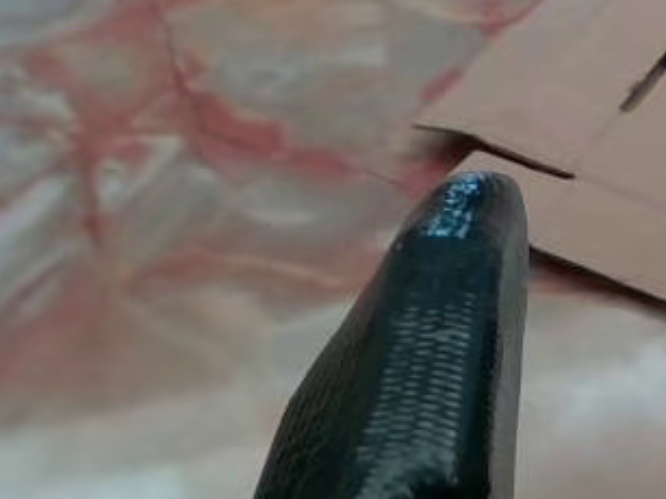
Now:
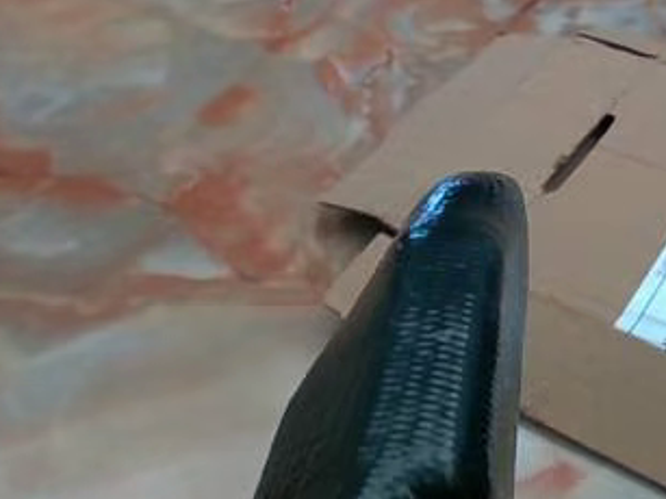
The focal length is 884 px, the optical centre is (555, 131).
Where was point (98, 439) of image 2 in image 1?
hidden
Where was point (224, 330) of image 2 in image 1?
hidden
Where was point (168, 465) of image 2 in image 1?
hidden
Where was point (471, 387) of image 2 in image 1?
on the gripper
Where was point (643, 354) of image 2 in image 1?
out of view
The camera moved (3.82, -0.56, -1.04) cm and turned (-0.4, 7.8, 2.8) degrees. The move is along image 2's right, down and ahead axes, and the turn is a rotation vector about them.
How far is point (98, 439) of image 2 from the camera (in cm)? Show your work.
Same point in image 1: hidden, so can't triangulate
Depth by eye ≈ 21.0 cm
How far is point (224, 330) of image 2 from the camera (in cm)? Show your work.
Same point in image 1: hidden, so can't triangulate
Depth by eye ≈ 23.4 cm
